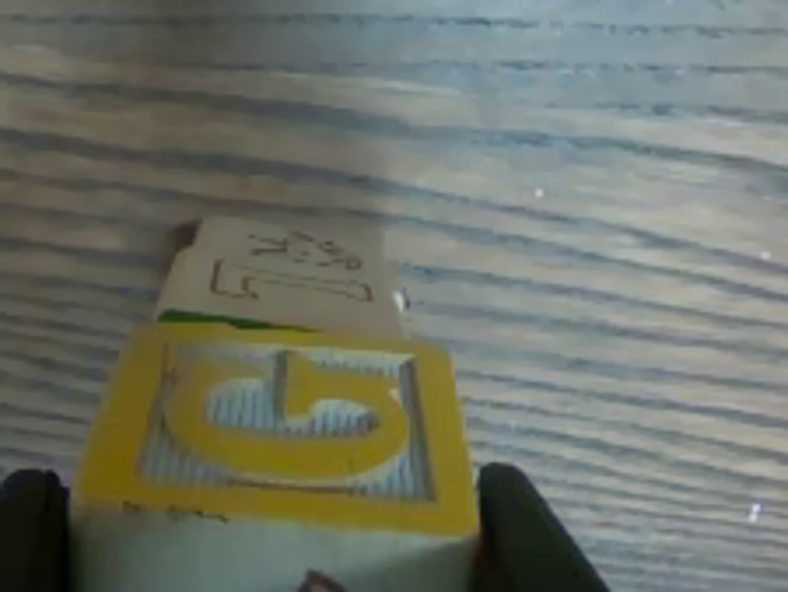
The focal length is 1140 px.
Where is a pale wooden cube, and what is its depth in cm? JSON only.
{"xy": [274, 481], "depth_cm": 8.5}
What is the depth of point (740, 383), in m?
0.184
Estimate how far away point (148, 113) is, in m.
0.182
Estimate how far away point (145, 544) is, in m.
0.081
